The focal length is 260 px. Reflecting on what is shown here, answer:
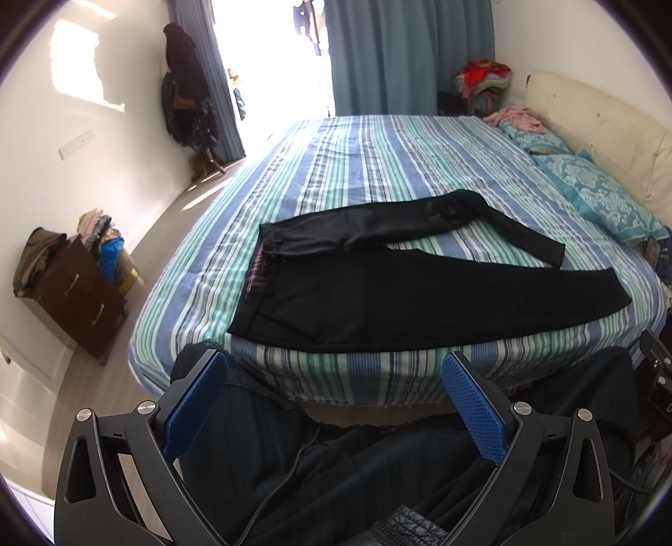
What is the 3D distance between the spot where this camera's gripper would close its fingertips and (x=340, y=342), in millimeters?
275

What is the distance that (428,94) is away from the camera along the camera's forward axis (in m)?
1.87

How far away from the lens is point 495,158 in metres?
0.95

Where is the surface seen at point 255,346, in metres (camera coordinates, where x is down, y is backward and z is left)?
(0.117, -0.421, 0.134)

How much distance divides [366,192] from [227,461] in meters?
0.74

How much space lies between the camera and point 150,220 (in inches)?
72.27

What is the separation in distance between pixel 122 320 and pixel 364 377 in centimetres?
148.3

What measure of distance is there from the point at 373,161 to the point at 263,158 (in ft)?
1.77

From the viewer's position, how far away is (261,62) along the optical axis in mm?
2390

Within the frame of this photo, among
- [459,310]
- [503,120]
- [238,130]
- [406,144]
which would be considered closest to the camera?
[459,310]

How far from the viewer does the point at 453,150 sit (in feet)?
3.35

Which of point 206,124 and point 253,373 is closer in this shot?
point 253,373

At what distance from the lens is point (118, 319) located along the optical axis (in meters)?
1.11

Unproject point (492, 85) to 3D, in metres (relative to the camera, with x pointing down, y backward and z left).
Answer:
(-1.757, -1.540, -1.449)

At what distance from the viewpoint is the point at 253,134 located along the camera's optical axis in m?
2.87

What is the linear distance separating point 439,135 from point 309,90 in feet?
7.31

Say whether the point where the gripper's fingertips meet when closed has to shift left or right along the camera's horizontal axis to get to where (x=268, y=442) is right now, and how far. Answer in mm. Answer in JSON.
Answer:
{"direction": "left", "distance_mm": 70}

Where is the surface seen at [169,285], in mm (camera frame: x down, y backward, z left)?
(19, -565, 418)

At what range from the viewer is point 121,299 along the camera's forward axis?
108.8cm

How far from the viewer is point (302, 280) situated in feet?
1.63

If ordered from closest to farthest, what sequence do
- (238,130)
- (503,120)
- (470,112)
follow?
1. (503,120)
2. (470,112)
3. (238,130)

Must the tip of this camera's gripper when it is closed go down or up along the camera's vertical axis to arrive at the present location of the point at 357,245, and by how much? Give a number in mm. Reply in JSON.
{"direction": "up", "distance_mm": 102}

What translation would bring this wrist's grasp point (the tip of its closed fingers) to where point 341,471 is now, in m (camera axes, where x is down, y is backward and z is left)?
(0.156, -0.073, -0.008)

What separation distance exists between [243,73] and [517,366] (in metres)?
3.77

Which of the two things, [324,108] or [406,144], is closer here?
[406,144]

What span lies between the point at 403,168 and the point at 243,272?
0.69 m

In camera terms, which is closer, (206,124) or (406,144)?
(406,144)
